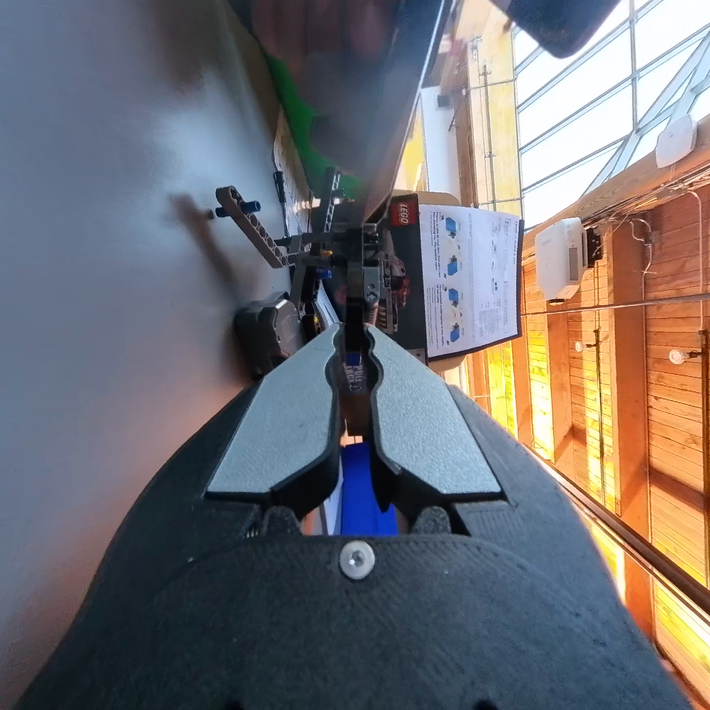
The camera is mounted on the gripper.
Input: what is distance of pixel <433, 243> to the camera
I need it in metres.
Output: Estimated at 0.560 metres.
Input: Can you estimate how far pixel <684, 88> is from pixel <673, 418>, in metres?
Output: Around 3.668 metres, point to point.
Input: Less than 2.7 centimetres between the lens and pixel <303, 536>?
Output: No.
